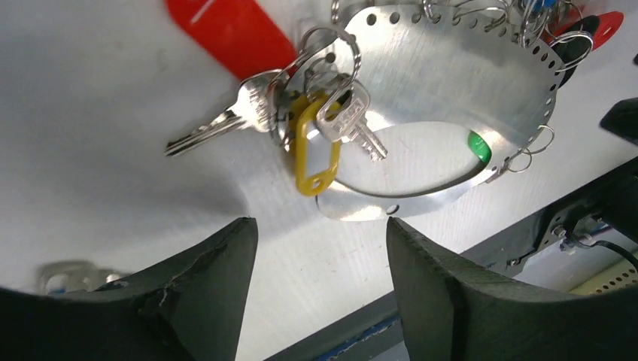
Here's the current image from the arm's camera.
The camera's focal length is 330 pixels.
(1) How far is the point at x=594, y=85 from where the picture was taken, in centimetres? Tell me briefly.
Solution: Looking through the camera, the point at x=594, y=85 is about 21.8 cm away.
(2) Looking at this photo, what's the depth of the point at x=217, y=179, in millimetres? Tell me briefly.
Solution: From the lens, the point at x=217, y=179 is about 143 mm away.
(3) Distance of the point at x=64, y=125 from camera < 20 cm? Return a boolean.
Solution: true
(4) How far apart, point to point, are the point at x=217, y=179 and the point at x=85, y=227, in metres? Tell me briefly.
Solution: The 3D distance between the point at x=217, y=179 and the point at x=85, y=227 comes to 0.055 m.
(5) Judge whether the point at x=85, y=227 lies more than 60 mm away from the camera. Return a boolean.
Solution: true
